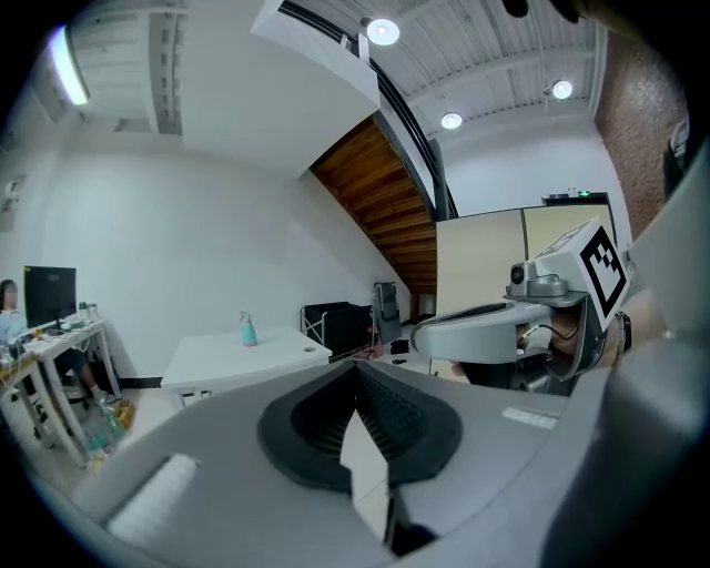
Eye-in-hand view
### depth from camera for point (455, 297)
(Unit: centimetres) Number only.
159.2

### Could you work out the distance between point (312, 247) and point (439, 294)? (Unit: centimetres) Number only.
168.2

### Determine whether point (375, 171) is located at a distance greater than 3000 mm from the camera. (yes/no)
no

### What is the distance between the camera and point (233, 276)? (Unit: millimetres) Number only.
1524

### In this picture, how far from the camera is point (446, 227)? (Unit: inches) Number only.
64.7

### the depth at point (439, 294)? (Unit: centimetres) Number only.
171.8

